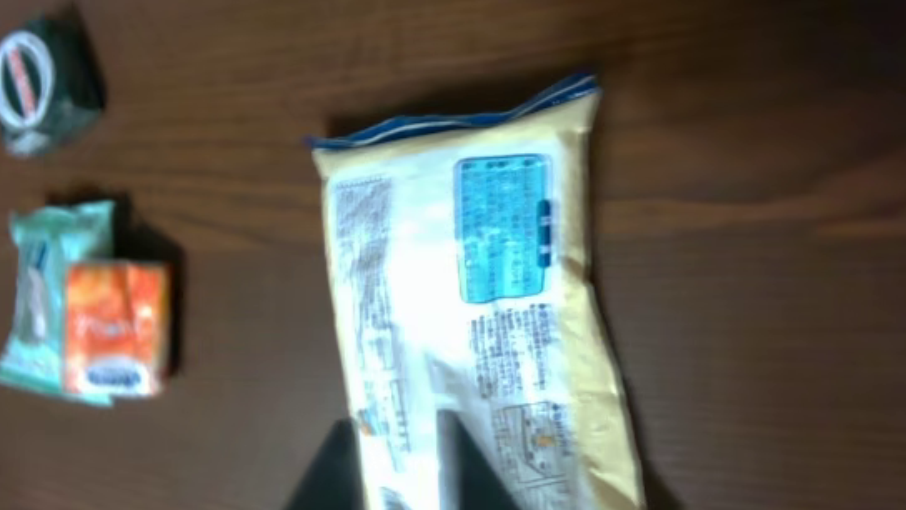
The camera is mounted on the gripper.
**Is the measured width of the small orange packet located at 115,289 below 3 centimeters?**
no

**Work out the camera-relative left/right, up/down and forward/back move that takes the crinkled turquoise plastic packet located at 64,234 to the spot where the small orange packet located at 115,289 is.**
right: 4.0 centimeters, down: 3.1 centimeters, back: 1.9 centimeters

